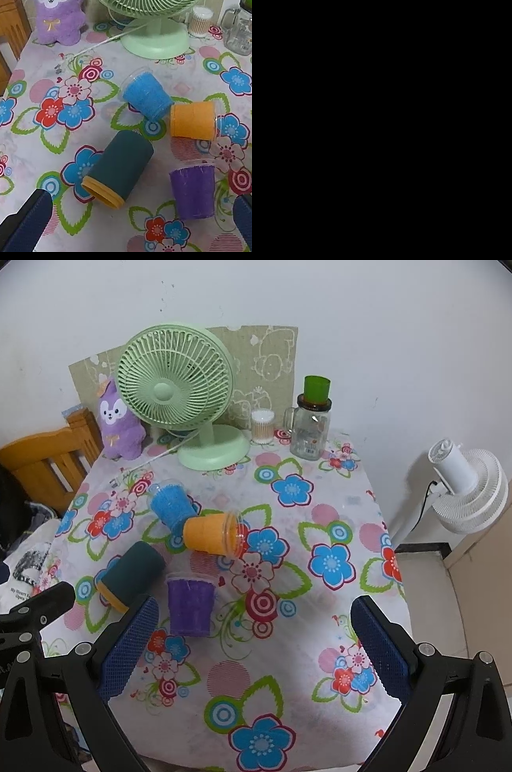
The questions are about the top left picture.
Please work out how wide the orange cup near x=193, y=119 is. About 74 millimeters.
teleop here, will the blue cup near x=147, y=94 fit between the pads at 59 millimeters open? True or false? false
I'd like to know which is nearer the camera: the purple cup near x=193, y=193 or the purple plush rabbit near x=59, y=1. I'd say the purple cup.
